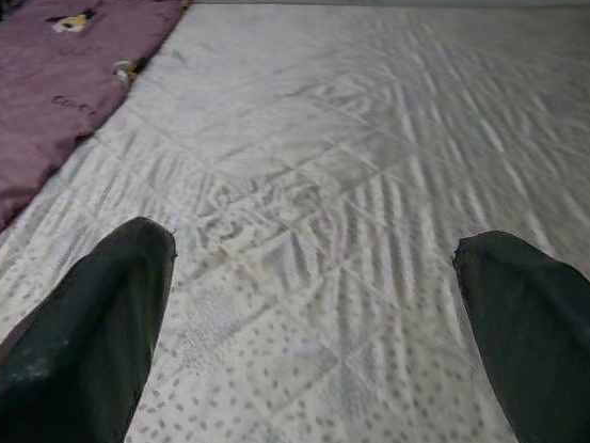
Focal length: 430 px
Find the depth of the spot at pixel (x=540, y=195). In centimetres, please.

about 66.0 centimetres

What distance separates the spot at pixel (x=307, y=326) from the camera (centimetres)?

about 48.9 centimetres

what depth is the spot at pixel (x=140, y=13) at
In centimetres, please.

about 111.7 centimetres

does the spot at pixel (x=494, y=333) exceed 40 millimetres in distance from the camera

yes

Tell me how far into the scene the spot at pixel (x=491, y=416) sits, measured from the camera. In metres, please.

about 0.418 metres

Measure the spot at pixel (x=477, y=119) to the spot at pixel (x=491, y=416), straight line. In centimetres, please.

about 57.0 centimetres

